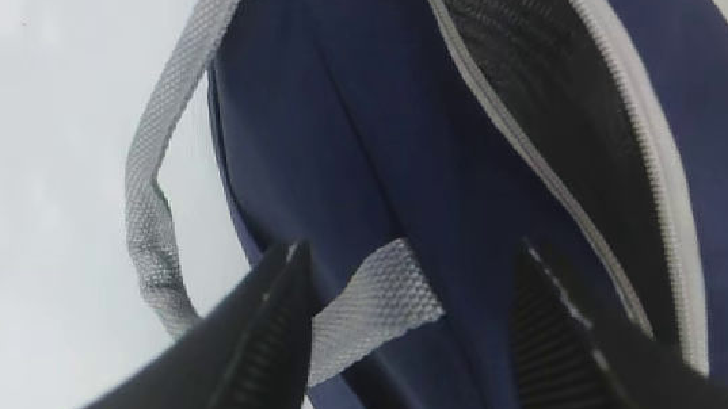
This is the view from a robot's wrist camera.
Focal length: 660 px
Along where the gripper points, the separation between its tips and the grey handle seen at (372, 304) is 3 cm.
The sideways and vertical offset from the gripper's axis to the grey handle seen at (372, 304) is 1 cm to the left and 2 cm down.
